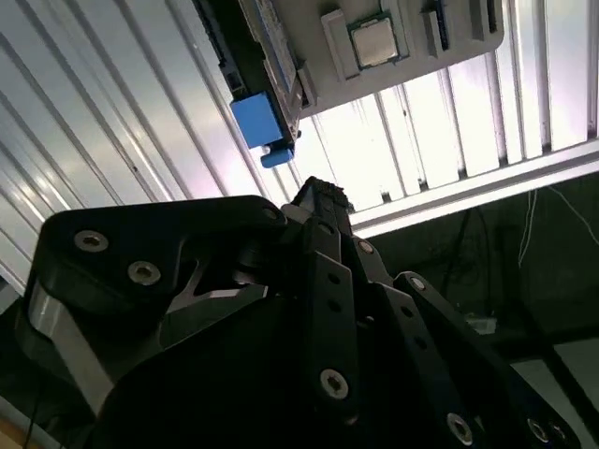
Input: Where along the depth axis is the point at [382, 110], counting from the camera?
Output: 35.0 cm.
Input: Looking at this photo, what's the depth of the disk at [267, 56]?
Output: 19.0 cm.
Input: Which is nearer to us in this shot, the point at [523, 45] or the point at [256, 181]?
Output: The point at [523, 45].
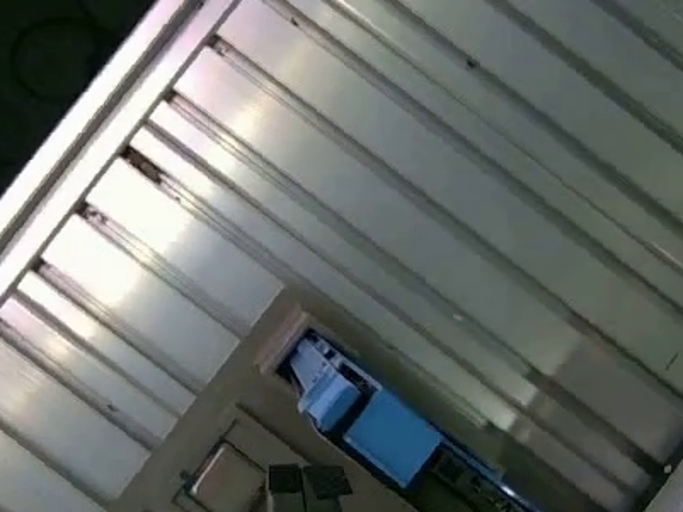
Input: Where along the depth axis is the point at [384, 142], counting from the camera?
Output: 39.0 cm.
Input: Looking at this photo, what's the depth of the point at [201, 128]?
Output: 37.7 cm.
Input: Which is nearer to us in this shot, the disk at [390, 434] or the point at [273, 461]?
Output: The disk at [390, 434].
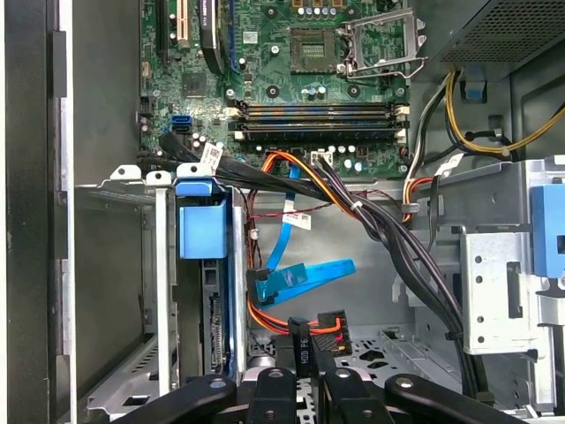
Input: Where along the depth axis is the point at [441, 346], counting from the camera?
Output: 27.7 cm.
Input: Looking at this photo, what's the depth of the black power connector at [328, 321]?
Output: 19.0 cm.
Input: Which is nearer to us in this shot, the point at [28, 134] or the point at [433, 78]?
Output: The point at [28, 134].
